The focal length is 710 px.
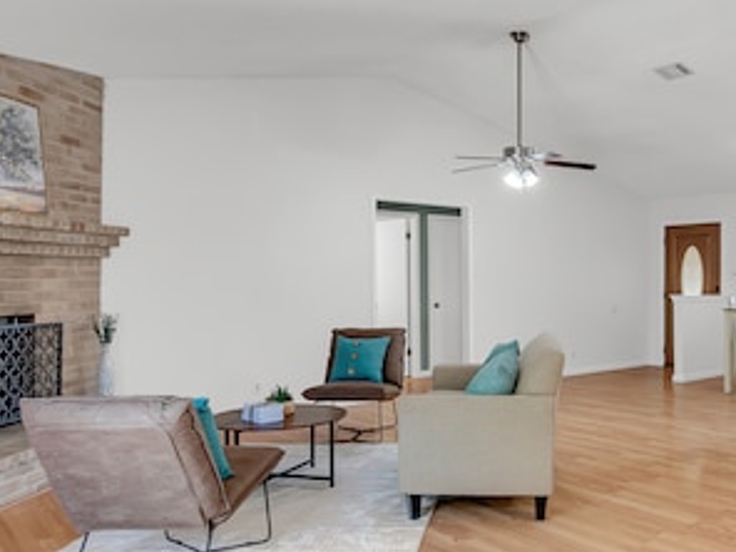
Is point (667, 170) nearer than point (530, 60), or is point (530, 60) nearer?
point (530, 60)

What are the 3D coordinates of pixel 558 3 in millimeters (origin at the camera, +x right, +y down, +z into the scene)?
(1294, -1830, 4618)

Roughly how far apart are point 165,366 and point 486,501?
130 inches

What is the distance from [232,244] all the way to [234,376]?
1.14 meters

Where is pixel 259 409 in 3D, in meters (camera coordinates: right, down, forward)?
(-0.57, 0.76, 4.26)

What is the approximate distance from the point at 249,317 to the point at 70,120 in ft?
6.65

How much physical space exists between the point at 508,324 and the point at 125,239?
3.99 m

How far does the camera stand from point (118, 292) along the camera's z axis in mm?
6117

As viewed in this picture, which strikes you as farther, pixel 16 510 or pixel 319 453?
pixel 319 453

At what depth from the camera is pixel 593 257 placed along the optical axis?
866 centimetres

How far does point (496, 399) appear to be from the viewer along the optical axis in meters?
3.47

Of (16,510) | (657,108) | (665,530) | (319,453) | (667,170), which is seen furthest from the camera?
(667,170)

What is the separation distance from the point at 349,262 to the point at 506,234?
6.62 feet

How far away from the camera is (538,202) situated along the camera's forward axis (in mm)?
8223

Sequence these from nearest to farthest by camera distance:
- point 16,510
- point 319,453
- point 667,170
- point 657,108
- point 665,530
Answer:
point 665,530 → point 16,510 → point 319,453 → point 657,108 → point 667,170

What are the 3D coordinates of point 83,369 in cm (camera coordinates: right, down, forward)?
(-203, 70, 586)

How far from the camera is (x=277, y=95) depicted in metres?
6.71

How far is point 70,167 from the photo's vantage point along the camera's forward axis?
5810 mm

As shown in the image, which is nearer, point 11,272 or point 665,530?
point 665,530

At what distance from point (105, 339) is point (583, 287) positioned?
5341mm

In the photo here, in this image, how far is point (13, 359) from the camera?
16.9ft

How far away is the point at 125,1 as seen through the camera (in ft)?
14.1

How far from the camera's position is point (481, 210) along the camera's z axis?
7.79m
